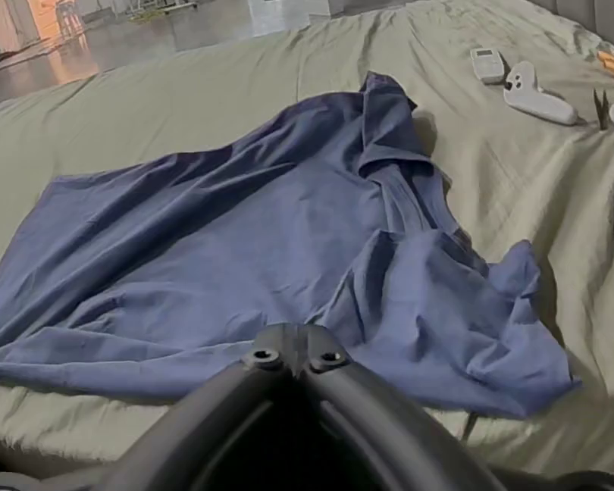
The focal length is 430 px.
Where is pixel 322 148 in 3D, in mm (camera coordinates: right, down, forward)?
(20, -124, 541)

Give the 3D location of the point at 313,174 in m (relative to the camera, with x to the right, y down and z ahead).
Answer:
(0.008, -0.084, 0.509)

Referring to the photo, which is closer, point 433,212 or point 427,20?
point 433,212

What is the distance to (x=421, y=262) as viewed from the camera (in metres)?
0.34

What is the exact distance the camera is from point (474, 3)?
3.097 feet

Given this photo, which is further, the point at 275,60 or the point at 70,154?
the point at 275,60

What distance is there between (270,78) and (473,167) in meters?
0.49

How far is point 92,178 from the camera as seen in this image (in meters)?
0.60

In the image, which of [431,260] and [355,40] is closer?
[431,260]

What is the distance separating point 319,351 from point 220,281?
31.9 cm

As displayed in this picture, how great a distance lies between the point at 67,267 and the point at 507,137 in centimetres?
55.5

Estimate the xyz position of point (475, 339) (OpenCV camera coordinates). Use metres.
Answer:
(0.117, 0.070, 0.290)

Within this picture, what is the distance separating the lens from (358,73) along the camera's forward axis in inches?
28.99

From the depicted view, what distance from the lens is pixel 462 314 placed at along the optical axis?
0.991ft

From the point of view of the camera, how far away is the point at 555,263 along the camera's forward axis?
0.34m

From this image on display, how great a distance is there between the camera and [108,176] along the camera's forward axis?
23.60 inches

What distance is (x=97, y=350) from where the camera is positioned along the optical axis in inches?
13.77

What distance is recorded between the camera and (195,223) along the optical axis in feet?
1.58

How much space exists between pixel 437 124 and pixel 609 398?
0.41 m

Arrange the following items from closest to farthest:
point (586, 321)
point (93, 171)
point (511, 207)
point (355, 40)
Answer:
point (586, 321)
point (511, 207)
point (93, 171)
point (355, 40)

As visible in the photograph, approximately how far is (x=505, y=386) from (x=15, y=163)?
2.995 feet

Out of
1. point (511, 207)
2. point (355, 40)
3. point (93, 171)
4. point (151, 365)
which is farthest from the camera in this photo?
point (355, 40)

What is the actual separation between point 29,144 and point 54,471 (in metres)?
0.77
